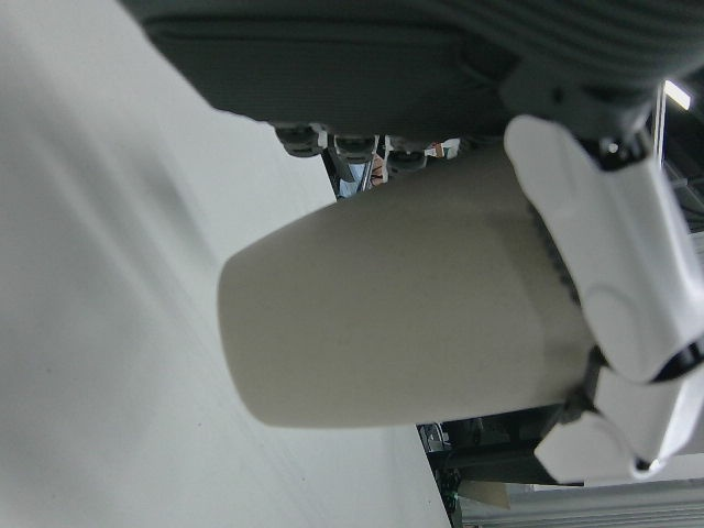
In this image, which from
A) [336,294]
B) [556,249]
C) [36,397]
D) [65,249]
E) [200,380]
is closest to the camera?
[556,249]

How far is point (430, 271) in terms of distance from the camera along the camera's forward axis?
0.113 meters

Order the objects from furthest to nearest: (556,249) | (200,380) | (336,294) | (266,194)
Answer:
(266,194) > (200,380) > (336,294) > (556,249)

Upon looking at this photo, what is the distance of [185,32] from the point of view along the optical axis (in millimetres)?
83

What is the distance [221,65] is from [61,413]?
171 millimetres

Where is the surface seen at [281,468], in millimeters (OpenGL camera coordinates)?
(-54, -153, -376)

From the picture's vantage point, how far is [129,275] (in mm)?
251

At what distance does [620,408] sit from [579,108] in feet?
0.191

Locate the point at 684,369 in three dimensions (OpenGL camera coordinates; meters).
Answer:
(0.057, -0.018, -0.087)

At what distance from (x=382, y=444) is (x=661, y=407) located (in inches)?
24.84

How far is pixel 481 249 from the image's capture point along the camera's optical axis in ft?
0.360

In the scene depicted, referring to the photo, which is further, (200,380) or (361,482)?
(361,482)

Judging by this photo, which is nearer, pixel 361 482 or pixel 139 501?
pixel 139 501

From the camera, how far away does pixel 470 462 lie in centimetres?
116.8

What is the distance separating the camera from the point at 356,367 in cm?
12.3

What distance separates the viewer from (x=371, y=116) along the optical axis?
96 mm

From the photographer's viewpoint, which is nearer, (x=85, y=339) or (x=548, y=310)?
(x=548, y=310)

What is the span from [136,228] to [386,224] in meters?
0.186

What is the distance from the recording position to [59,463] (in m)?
0.194

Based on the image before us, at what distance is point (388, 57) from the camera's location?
8.1 cm

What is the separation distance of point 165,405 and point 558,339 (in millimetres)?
216

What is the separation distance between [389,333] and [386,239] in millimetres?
22

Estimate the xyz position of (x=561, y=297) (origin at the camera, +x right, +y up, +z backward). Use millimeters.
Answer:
(42, -7, -104)
